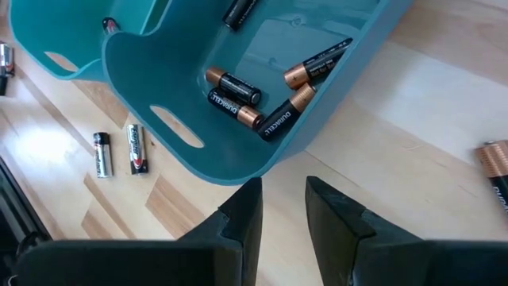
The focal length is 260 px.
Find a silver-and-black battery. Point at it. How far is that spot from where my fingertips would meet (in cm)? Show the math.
Where the fingertips would meet: at (280, 189), depth ≈ 10.9 cm
Silver-and-black battery: at (101, 136), depth ≈ 27.7 cm
Forward = object depth - fingertip depth = 27.7 - 10.9 = 16.8 cm
Right of the fingertips ≈ -17.7 cm
Down from the fingertips ≈ -2.8 cm
Total distance = sqrt(forward^2 + right^2 + down^2) = sqrt(16.8^2 + (-17.7)^2 + (-2.8)^2) = 24.6 cm
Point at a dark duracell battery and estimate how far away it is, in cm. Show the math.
Location: (279, 121)
Edges: (262, 137), (315, 89)
Size in the image = sqrt((315 - 262)^2 + (137 - 89)^2) = 72 px
Physical size ≈ 4.8 cm
Distance = focal length * physical size / size in the image = 260 * 4.8 / 72 = 17.3 cm
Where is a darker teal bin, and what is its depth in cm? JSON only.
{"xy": [157, 63], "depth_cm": 18.9}
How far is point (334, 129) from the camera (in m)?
0.17
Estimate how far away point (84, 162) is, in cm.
30.7
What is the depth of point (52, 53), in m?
0.23
